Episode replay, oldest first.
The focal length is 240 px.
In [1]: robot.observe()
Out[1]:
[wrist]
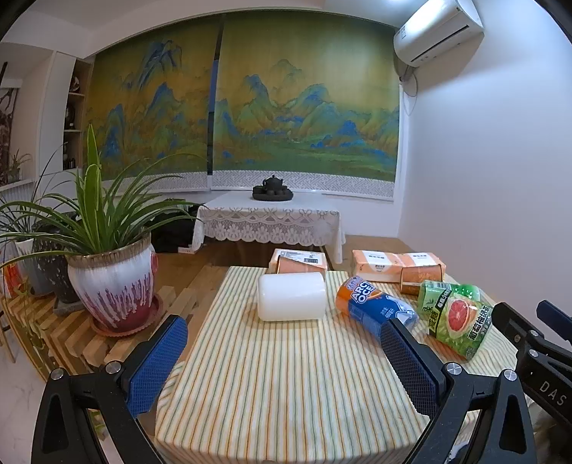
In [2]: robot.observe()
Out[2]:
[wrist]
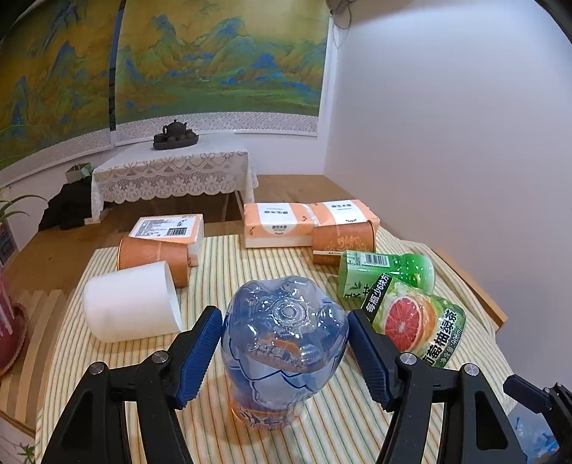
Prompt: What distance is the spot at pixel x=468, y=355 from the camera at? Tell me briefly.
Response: Its depth is about 20.2 cm.

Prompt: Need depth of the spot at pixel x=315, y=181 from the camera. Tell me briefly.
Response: Looks like 174.4 cm.

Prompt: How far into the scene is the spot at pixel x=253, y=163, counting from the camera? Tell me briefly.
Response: That's 169.2 cm.

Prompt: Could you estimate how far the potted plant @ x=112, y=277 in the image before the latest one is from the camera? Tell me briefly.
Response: I'd estimate 24.9 cm.

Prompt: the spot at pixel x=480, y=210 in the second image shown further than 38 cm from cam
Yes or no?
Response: Yes.

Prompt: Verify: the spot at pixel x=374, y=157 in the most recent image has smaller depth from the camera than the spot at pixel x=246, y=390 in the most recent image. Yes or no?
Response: No.

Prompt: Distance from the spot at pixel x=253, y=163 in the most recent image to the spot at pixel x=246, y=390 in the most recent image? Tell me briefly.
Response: 171.6 cm

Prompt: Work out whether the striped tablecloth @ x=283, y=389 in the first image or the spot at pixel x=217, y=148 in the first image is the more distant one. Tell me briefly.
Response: The more distant is the spot at pixel x=217, y=148 in the first image.

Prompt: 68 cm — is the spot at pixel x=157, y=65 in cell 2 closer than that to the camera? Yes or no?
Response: No.

